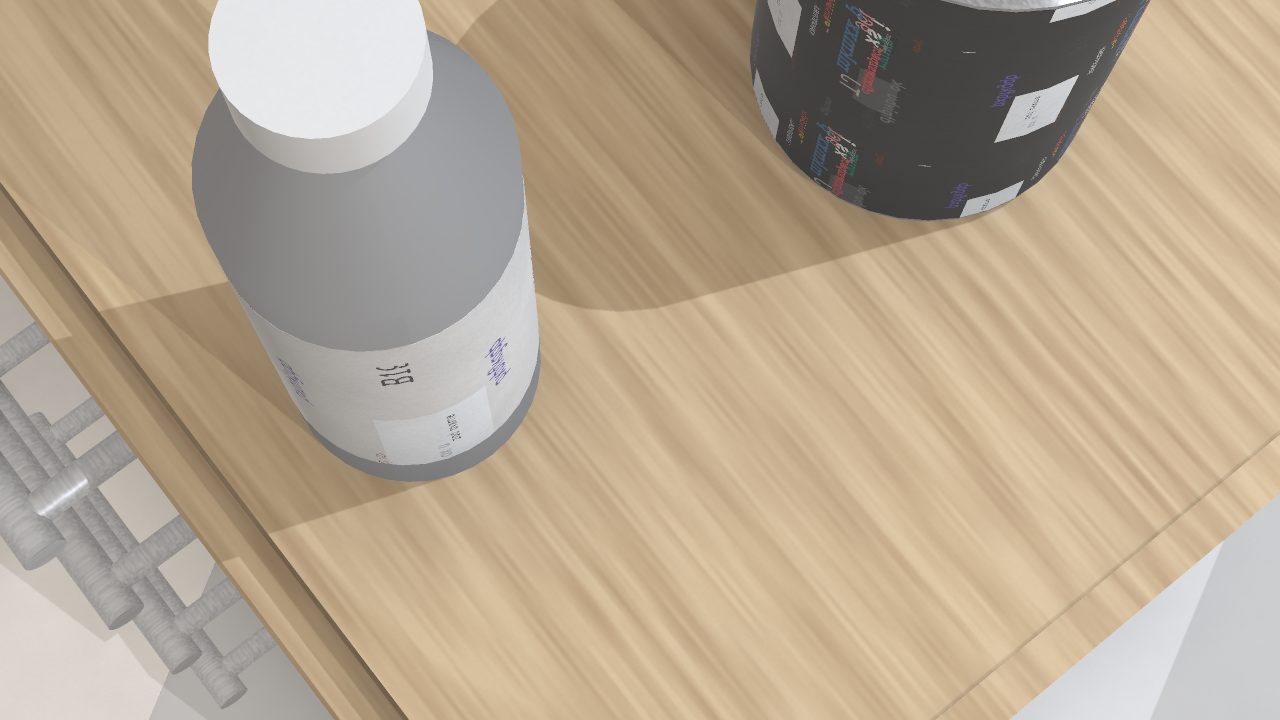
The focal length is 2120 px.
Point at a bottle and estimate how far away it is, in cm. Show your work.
Location: (372, 228)
Endpoints: (213, 251), (527, 219)
Span in pixels = √((527 - 213)² + (251 - 219)²) = 316 px
Real span ≈ 5.1 cm
Depth = focal length × real span / span in pixels = 2120 × 5.1 / 316 = 34.2 cm
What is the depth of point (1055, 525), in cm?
43.5
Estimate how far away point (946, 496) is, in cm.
43.7
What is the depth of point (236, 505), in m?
0.445
